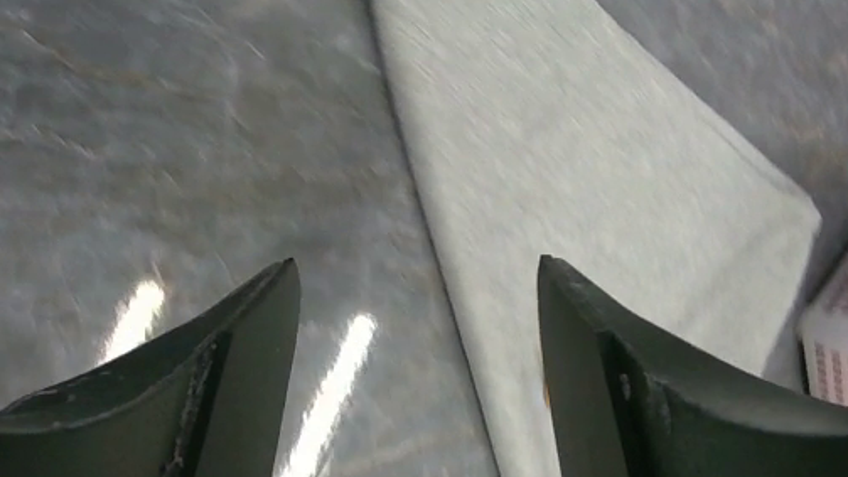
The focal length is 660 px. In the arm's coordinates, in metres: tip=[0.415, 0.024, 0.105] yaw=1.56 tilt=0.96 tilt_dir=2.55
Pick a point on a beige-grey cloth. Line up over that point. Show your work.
Beige-grey cloth: pixel (555, 140)
Spot straight below the gripper: (244, 222)
Gap right in the image ≈ 0.152 m
Gap up in the image ≈ 0.024 m
Image right, in the arm's axes = (cos(yaw), sin(yaw)) = (cos(1.56), sin(1.56)) = (0.011, 1.000)
Image up, in the arm's axes = (-sin(yaw), cos(yaw)) = (-1.000, 0.011)
Move = gap right × image right + gap up × image up = 0.152 × (0.011, 1.000) + 0.024 × (-1.000, 0.011) = (-0.022, 0.152) m
Target = tip + move = (0.415, 0.024) + (-0.022, 0.152) = (0.393, 0.176) m
Distance to move = √((-0.022)² + 0.152²) = 0.154 m
Lined up to begin with (within 0.02 m)? 0.154 ≥ 0.02, so no
